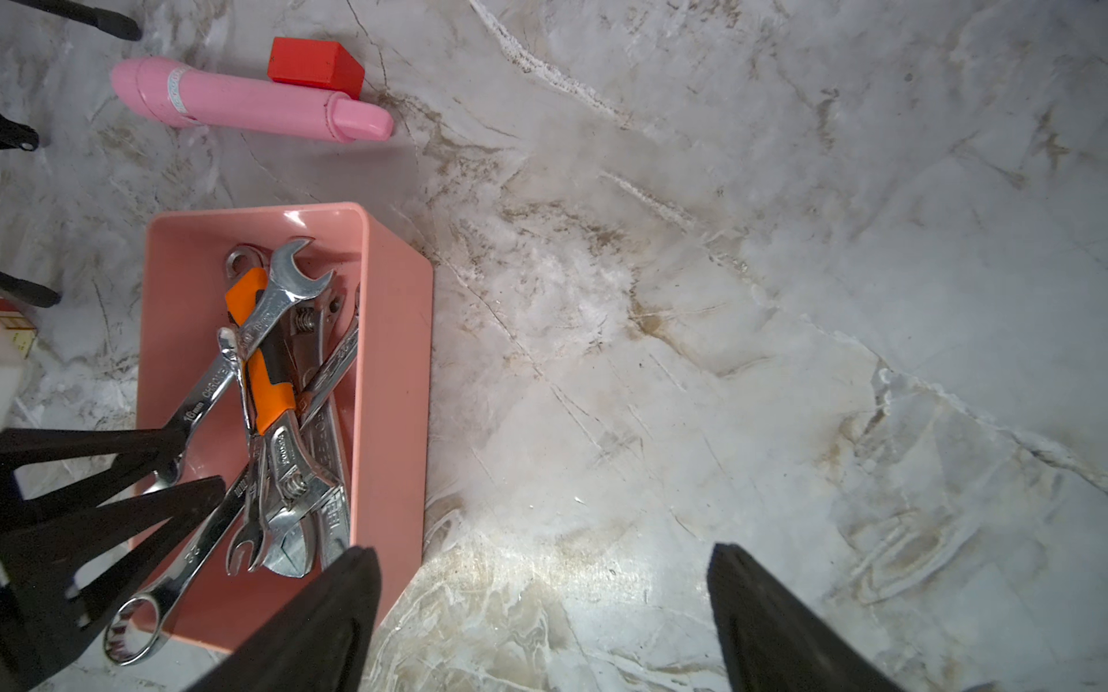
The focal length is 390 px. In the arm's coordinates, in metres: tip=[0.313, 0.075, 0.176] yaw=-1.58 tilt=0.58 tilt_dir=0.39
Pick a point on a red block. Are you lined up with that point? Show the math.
Red block: pixel (309, 63)
Spot straight below the gripper: (610, 445)
Offset right in the image ≈ -0.207 m
Offset up in the image ≈ 0.247 m
Image right, in the arm's axes = (cos(yaw), sin(yaw)) = (cos(-1.58), sin(-1.58)) = (-0.009, -1.000)
Image up, in the arm's axes = (-sin(yaw), cos(yaw)) = (1.000, -0.009)
Move = offset right × image right + offset up × image up = -0.207 × (-0.009, -1.000) + 0.247 × (1.000, -0.009) = (0.249, 0.205) m
Goal = tip + move = (0.313, 0.075) + (0.249, 0.205) = (0.562, 0.280) m
Length of the move = √(0.249² + 0.205²) = 0.323 m
Lined up (within 0.02 m)? 0.323 ≥ 0.02, so no
